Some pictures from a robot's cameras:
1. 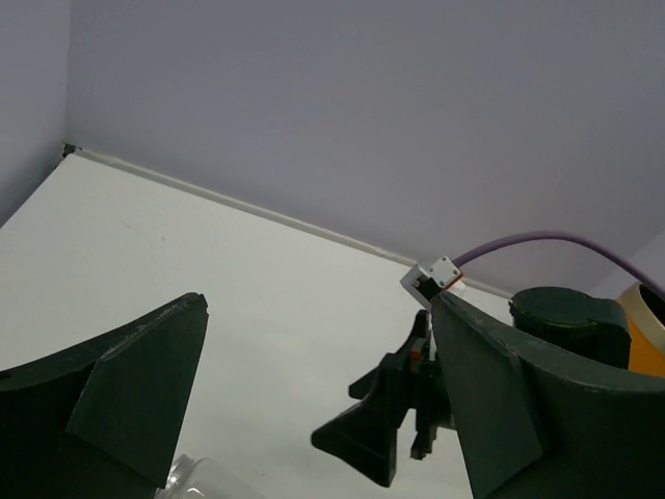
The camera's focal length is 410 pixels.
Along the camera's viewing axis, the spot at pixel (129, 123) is 27 inches out.
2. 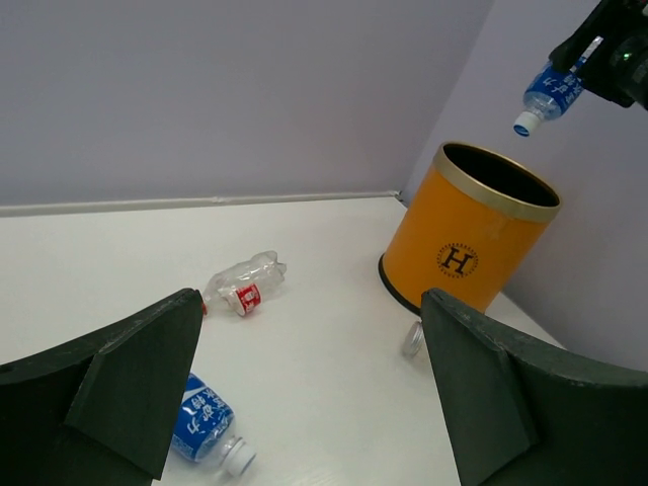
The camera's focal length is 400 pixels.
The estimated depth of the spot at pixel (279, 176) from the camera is 34 inches.
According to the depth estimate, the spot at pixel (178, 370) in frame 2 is 5 inches from the camera.
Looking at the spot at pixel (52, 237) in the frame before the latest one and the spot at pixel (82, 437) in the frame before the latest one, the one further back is the spot at pixel (52, 237) in the frame before the latest one.
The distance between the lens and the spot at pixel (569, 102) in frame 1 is 27 inches.
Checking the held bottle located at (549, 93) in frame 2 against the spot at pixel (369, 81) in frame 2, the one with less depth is the held bottle located at (549, 93) in frame 2.
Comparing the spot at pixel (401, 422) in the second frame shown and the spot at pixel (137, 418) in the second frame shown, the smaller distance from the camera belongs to the spot at pixel (137, 418) in the second frame shown.
